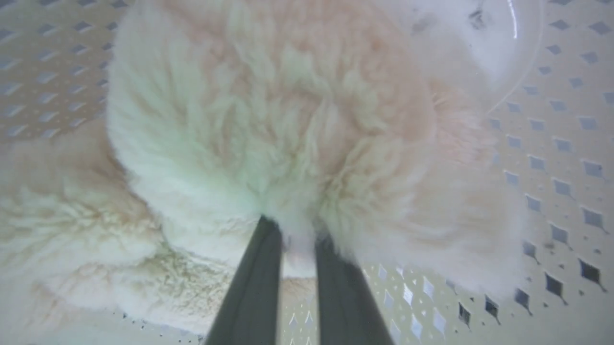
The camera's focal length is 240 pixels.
The distance between the lens and point column 457, row 32 is 12 cm.
From the viewpoint of this photo, point column 463, row 18 is 12 cm away.
The estimated depth of point column 496, row 46 from the camera is 12 cm.
